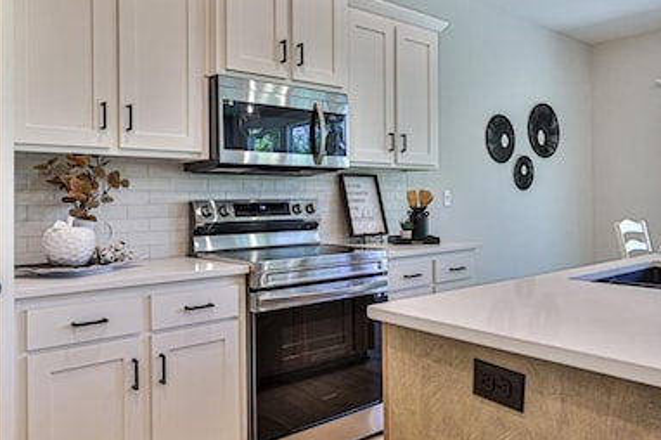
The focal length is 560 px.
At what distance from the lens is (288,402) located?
248 centimetres

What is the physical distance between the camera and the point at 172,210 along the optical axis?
2.74m

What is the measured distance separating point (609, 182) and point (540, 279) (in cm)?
414

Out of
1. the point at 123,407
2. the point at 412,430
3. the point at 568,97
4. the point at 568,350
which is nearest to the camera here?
the point at 568,350

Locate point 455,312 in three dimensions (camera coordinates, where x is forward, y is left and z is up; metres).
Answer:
(1.23, -0.28, -0.20)

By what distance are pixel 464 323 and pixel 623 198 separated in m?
4.72

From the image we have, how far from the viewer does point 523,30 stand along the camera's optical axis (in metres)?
4.64

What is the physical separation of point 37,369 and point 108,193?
2.86ft

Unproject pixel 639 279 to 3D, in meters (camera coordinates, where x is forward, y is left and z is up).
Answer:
(1.93, -1.11, -0.21)

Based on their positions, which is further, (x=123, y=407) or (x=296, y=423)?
(x=296, y=423)

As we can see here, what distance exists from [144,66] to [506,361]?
6.34 feet

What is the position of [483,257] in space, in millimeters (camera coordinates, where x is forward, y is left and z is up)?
(4253, -1198, -285)

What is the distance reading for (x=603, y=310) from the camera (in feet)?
3.92

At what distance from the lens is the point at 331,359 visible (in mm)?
2647

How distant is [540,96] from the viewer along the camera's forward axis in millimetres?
4790

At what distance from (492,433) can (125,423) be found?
1.48m

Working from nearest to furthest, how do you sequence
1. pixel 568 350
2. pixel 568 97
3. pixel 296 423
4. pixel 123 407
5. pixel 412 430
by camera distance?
pixel 568 350 → pixel 412 430 → pixel 123 407 → pixel 296 423 → pixel 568 97

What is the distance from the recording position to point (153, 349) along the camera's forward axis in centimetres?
215

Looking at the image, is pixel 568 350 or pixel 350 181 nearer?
pixel 568 350

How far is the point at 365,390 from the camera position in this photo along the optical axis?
2766mm

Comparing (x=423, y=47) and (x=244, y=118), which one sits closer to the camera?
(x=244, y=118)

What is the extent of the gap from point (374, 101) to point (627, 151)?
3154 millimetres

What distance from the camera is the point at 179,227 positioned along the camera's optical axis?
2.76 metres
